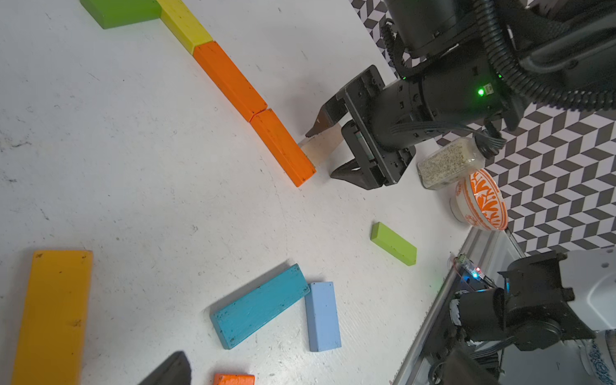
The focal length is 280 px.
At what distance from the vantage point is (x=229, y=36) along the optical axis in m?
0.355

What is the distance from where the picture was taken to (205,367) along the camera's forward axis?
0.211 metres

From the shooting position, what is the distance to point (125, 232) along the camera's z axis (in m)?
0.213

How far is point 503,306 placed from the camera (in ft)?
1.106

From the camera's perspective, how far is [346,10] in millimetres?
565

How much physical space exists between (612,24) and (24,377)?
14.05 inches

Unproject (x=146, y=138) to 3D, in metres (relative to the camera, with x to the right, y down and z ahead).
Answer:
(-0.146, -0.045, 0.248)

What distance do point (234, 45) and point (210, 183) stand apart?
18.8cm

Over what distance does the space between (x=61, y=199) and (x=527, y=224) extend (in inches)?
29.79

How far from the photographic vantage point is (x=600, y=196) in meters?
0.505

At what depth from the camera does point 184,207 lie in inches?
9.67

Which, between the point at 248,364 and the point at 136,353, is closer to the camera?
the point at 136,353

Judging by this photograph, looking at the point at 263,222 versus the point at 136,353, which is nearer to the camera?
the point at 136,353

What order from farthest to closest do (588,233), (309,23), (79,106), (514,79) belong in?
1. (588,233)
2. (309,23)
3. (79,106)
4. (514,79)

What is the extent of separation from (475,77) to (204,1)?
326 mm

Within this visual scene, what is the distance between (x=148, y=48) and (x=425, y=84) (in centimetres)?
26.7

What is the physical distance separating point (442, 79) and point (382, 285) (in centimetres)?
23.3

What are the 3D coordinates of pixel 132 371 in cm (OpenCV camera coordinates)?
(-12.2, 11.6, 18.6)

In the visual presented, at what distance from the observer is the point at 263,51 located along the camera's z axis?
1.250ft

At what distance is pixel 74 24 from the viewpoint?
0.812 feet

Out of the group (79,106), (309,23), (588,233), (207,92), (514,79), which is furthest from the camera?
(588,233)

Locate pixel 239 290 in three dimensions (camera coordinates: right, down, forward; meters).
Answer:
(-0.061, 0.084, 0.248)

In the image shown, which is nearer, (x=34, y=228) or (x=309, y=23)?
(x=34, y=228)
